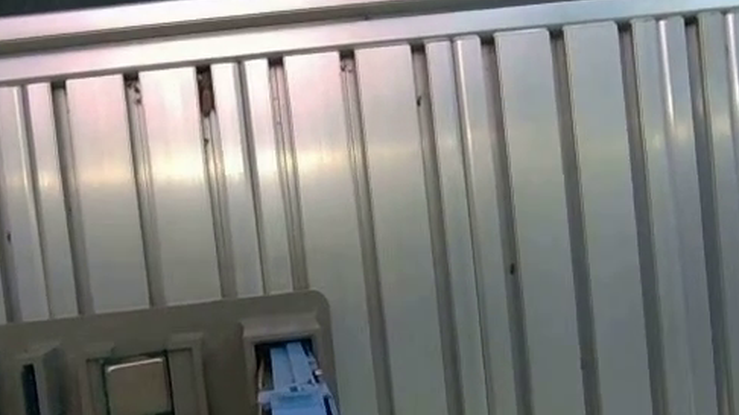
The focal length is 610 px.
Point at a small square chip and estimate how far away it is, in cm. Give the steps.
Position in the image: (136, 389)
Edges: (107, 393), (169, 386)
Apparent size = √((169 - 107)² + (393 - 386)²) = 62 px
True size ≈ 3.2 cm
Distance from the camera = focal length × true size / apparent size = 610 × 3.2 / 62 = 31.5 cm
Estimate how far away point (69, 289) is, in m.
0.332
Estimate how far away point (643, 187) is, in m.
0.344
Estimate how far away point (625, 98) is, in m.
0.343
